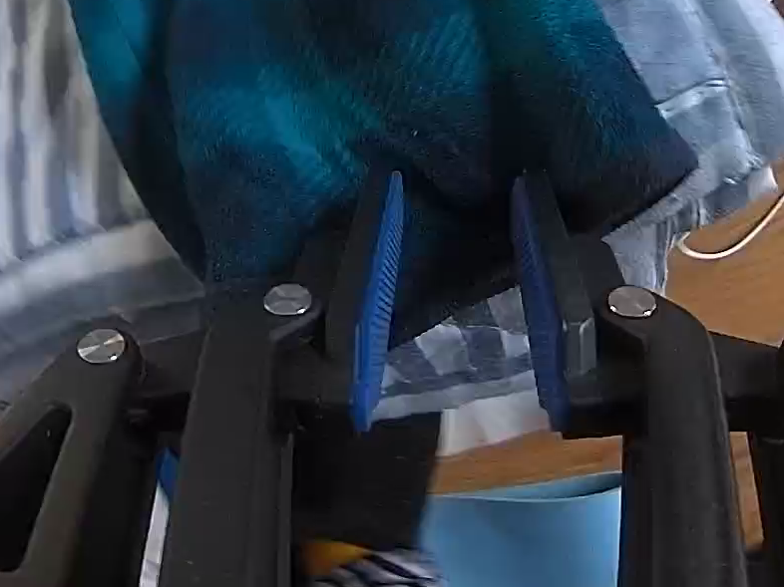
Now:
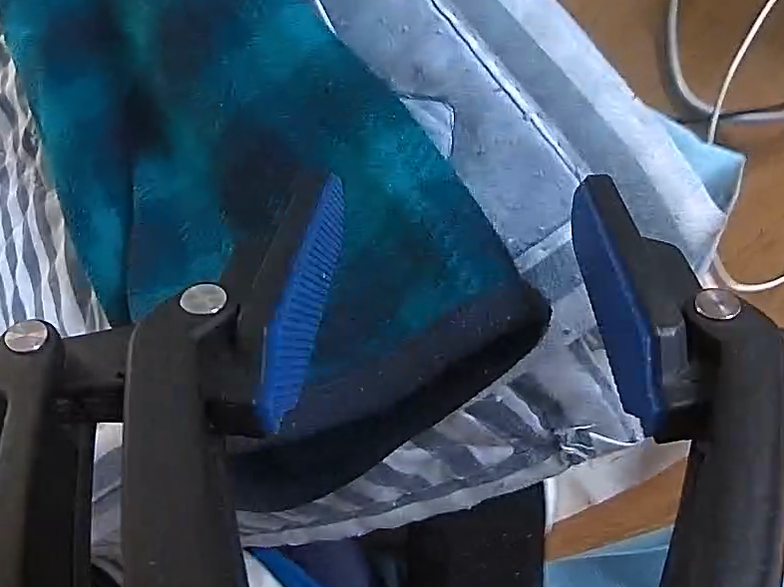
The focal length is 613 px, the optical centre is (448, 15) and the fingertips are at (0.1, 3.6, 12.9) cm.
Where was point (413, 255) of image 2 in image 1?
[563, 95]
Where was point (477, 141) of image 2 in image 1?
out of view
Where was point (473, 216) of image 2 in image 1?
[621, 64]
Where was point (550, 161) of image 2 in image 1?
[686, 26]
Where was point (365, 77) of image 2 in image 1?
out of view
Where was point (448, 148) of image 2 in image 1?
out of view
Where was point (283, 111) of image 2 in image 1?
out of view
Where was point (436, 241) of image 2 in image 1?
[587, 83]
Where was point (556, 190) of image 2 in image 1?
[687, 54]
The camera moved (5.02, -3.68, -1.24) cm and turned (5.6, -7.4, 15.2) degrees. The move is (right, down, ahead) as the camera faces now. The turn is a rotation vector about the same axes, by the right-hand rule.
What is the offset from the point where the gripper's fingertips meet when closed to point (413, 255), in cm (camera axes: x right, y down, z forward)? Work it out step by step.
Match in image 1: (563, 95)
Lens distortion: small
With the camera's turn undone = (563, 95) rotated by (-5.6, 7.4, -15.2) degrees = (675, 115)
Disparity in x = 675 - 413 = 262 px
Pixels from centre = 675 - 448 = 227 px
Depth = (focal length × move right - pixels from centre × move ahead) / disparity = (613 × 5.02 - 227 × (-1.24)) / 262 = (3077.26 - (-281.48)) / 262 = 3358.74 / 262 = 12.8 cm
Right of the camera ≈ -0.8 cm
Down from the camera ≈ 5.3 cm
From the fingertips = (right, down, depth) - fingertips = (-0.8, 5.3, 12.8) - (0.1, 3.6, 12.9) = (-0.9, 1.7, -0.1) cm
Would closing now pinch that exact spot? maybe
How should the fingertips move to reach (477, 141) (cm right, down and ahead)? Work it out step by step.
Match in image 1: out of view, so can't triangulate
Depth ≈ 15.1 cm
Right of the camera = (x - centre x) × depth / focal length = (477 - 448) × 15.1 / 613 = 0.7 cm
Down from the camera = (y - centre y) × depth / focal length = (141 - 15) × 15.1 / 613 = 3.1 cm
From the fingertips = (right, down, depth) - fingertips = (0.7, 3.1, 15.1) - (0.1, 3.6, 12.9) = (0.6, -0.5, 2.2) cm
Would closing now pinch that exact spot? no
